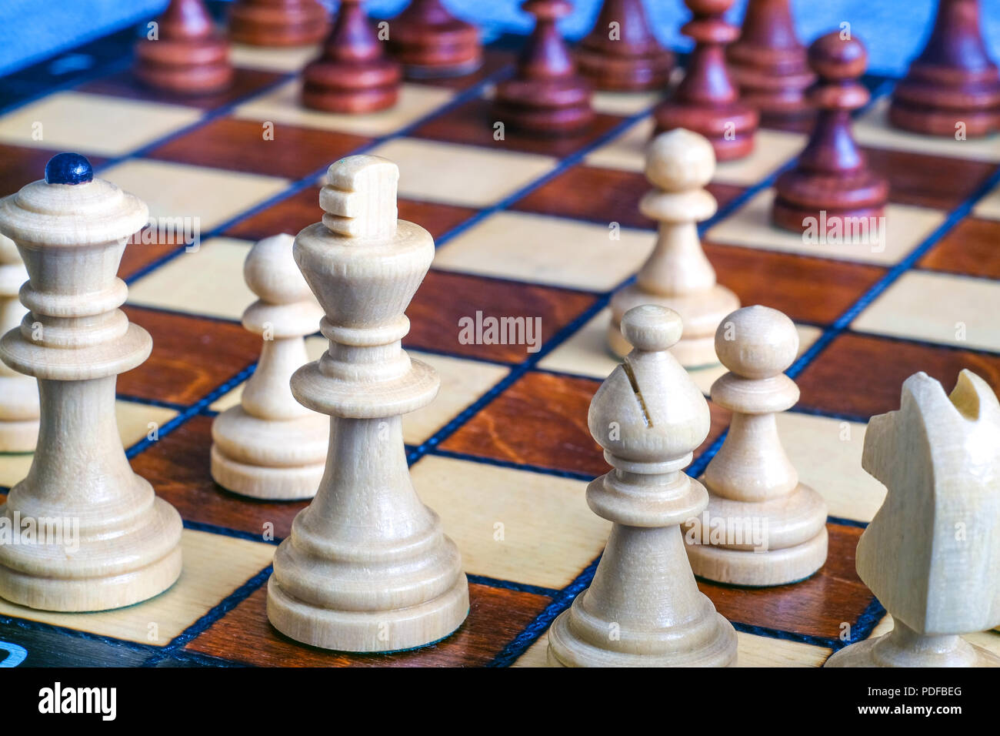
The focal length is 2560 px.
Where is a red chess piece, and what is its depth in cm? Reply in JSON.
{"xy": [831, 147], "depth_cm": 49.3}
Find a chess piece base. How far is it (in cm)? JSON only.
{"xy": [367, 622], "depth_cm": 32.9}
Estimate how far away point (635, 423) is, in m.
0.31
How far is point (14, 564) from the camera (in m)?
0.34
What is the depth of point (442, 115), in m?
0.57
